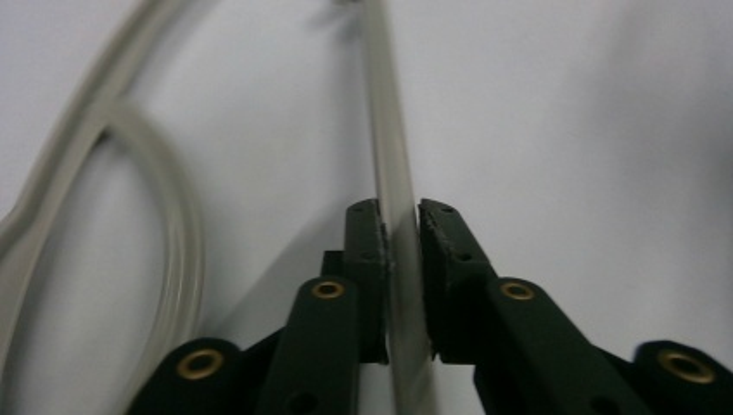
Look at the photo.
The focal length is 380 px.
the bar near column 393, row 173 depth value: 0.12 m
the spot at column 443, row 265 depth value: 0.08 m
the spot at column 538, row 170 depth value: 0.15 m
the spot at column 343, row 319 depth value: 0.06 m
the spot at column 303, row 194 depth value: 0.13 m
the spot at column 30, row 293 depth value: 0.09 m
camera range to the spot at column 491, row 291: 0.07 m
